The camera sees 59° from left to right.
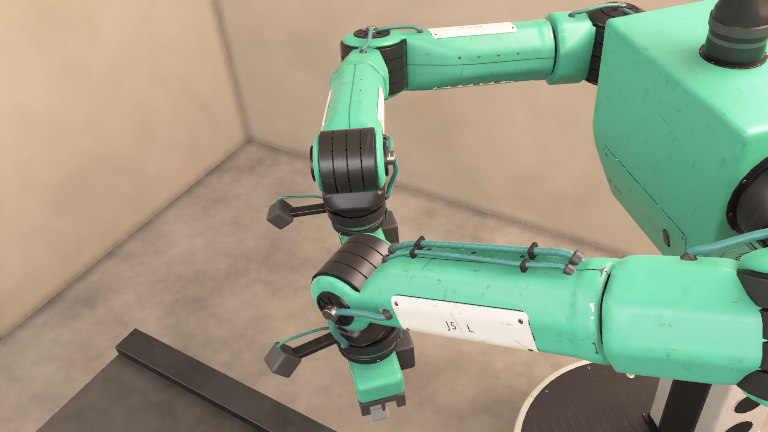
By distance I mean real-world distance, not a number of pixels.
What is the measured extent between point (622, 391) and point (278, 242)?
139.0 centimetres

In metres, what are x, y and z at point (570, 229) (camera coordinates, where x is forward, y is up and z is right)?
(2.458, -0.049, 0.671)

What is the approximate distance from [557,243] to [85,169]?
1.709m

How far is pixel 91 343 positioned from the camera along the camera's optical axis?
2.284 m

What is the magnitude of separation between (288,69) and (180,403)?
183.5 cm

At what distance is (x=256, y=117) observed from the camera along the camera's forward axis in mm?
3025

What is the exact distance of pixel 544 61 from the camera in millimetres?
1081

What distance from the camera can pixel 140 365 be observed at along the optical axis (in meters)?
1.198

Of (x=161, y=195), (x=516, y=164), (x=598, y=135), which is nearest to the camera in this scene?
(x=598, y=135)

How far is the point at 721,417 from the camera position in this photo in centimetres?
131.6

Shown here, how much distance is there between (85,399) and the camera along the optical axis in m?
1.155

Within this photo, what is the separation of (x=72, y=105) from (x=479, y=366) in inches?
62.83

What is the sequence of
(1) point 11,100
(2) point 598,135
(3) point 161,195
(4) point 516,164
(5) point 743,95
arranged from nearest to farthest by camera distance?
(5) point 743,95 → (2) point 598,135 → (1) point 11,100 → (4) point 516,164 → (3) point 161,195

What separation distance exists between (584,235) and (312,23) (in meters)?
1.255

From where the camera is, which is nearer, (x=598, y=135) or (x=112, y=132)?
(x=598, y=135)

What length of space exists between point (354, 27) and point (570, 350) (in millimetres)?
2101

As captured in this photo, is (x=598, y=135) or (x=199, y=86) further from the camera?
(x=199, y=86)

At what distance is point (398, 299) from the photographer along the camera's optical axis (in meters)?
0.569

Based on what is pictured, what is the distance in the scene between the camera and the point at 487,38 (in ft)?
3.496

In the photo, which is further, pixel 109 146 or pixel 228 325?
pixel 109 146

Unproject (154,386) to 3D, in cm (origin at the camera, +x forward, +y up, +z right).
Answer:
(116.4, -29.1, -39.1)

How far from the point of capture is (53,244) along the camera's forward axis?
2.401 m

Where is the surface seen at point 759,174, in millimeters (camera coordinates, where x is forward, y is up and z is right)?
(786, 48, 432)
